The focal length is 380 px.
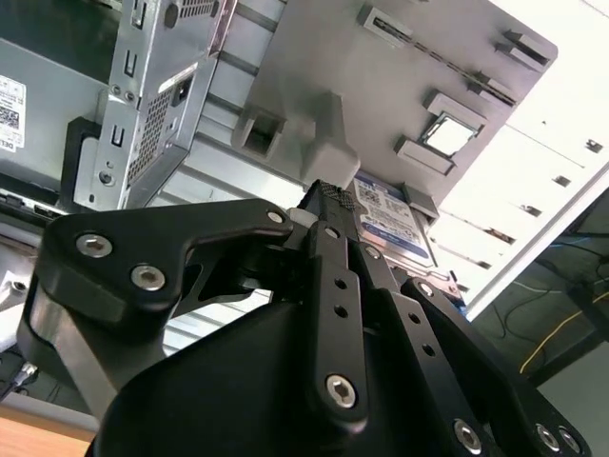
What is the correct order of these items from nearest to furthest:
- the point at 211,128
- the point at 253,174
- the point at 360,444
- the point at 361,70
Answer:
the point at 360,444 → the point at 361,70 → the point at 211,128 → the point at 253,174

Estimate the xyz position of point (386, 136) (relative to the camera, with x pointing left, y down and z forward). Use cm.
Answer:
(-7.8, -8.4, 35.2)

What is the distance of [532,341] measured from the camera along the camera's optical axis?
5.429 feet

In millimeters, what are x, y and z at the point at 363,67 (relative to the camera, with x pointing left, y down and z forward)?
(-52, -137, 322)

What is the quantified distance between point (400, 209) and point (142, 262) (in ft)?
0.94

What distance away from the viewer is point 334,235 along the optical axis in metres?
0.12

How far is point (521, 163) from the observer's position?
0.37 meters

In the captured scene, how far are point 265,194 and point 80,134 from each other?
0.722 feet

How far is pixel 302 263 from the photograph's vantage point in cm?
10.8

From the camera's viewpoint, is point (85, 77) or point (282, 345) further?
point (85, 77)

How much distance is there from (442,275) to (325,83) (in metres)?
0.19

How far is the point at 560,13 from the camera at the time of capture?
0.30 meters

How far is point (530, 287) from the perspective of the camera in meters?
1.49

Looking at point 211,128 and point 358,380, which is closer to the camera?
point 358,380

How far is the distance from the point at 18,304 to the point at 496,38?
1.828 ft

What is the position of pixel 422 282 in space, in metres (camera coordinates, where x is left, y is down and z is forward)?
(-0.038, 0.018, 0.121)

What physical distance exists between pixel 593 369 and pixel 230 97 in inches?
75.43

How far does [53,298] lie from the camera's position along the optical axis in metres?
0.07

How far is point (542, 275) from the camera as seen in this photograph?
1448 millimetres

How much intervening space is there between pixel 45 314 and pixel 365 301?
0.08 m

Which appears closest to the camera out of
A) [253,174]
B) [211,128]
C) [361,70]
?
[361,70]

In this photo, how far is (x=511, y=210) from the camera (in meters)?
0.40

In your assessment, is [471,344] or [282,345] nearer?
[282,345]
